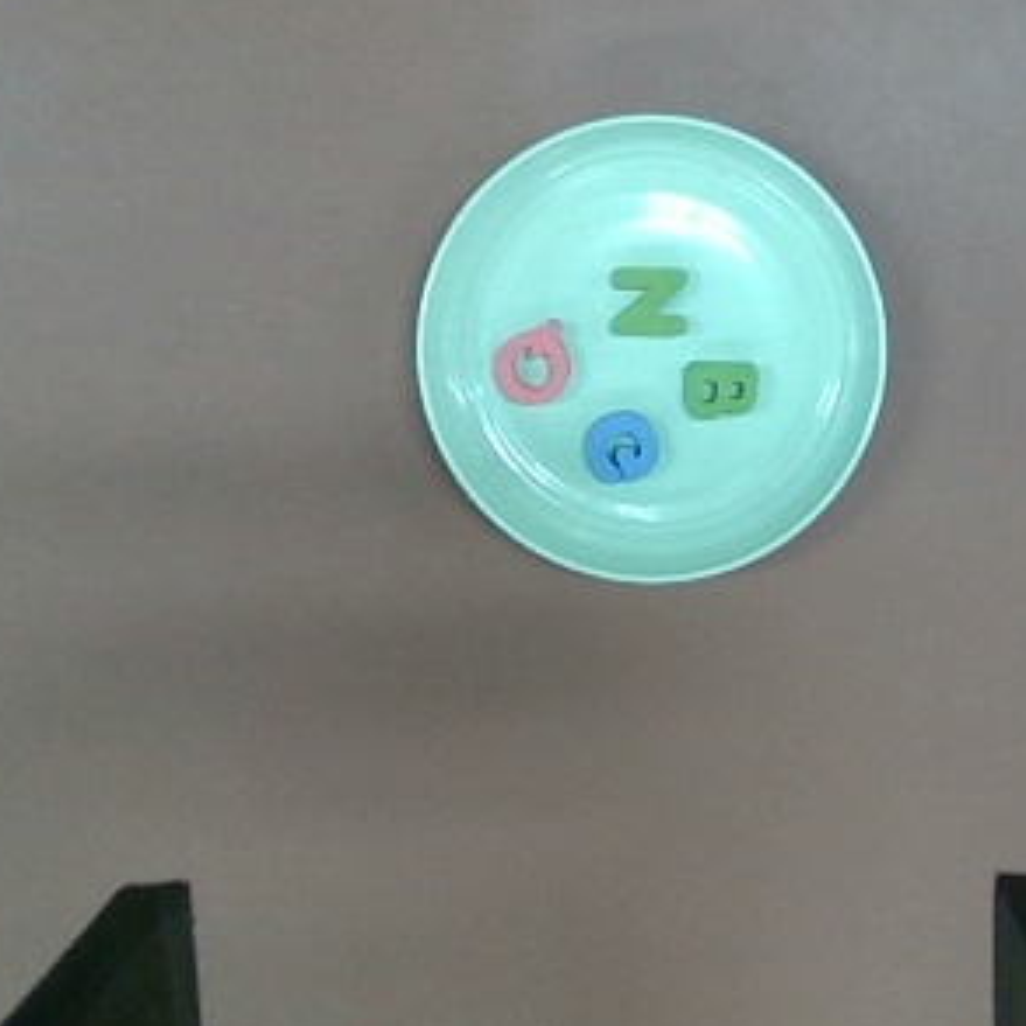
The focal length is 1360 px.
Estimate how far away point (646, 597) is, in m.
0.611
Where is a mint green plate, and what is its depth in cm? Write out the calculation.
Location: (649, 306)
Edge pixels: (418, 350), (884, 350)
Apparent span = 884 - 418 = 466 px
Actual span ≈ 19.7 cm
Distance from the camera = focal length × actual span / apparent span = 1360 × 19.7 / 466 = 57.5 cm
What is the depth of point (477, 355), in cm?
58.8
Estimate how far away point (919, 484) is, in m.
0.602
